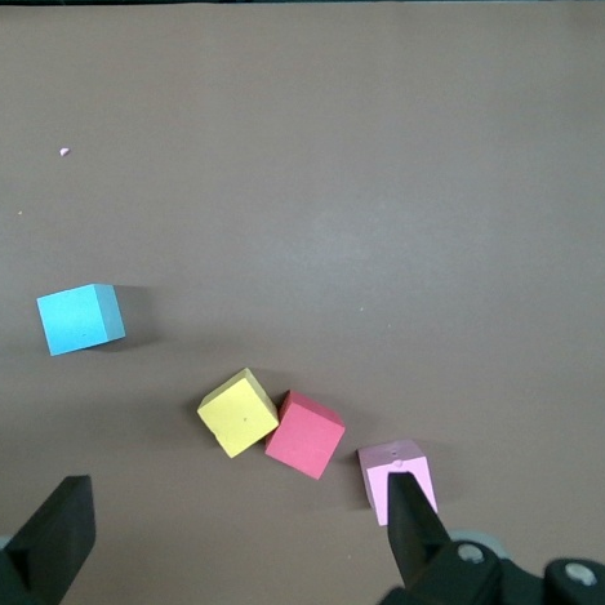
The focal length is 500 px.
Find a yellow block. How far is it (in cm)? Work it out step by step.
Position in the image: (239, 412)
Opposite edges: (219, 386), (258, 440)
Size in the image = √((258 − 219)² + (440 − 386)²) = 67 px
Real size ≈ 6.5 cm
Distance = focal length × real size ÷ size in the image = 500 × 6.5 ÷ 67 = 48.5 cm
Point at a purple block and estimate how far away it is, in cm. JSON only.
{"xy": [403, 456], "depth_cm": 50.2}
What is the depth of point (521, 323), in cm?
54.8
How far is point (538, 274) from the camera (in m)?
0.547
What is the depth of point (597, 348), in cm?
54.9
